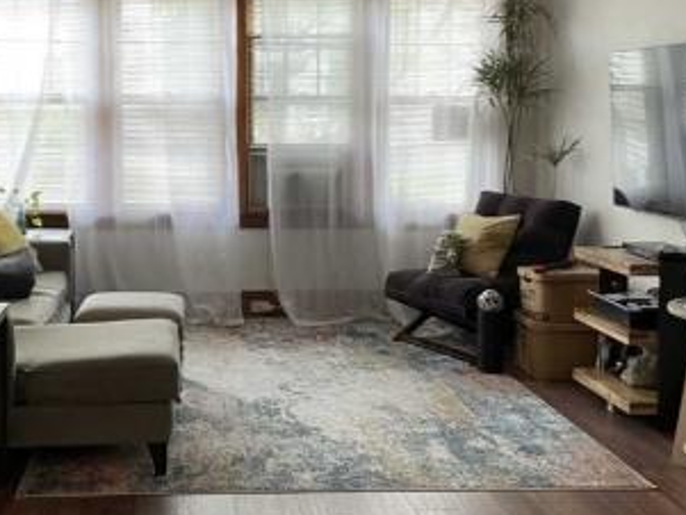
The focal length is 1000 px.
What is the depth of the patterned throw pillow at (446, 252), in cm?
567.2
